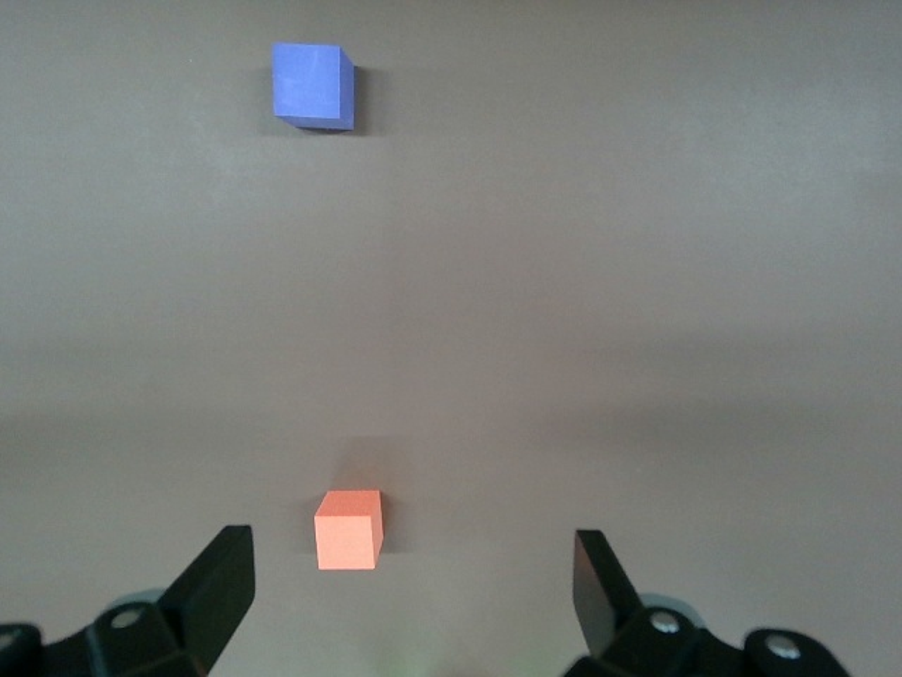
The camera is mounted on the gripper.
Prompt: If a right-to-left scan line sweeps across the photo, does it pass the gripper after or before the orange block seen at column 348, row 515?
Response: Before

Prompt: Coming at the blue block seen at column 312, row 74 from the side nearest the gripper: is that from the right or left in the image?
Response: Right

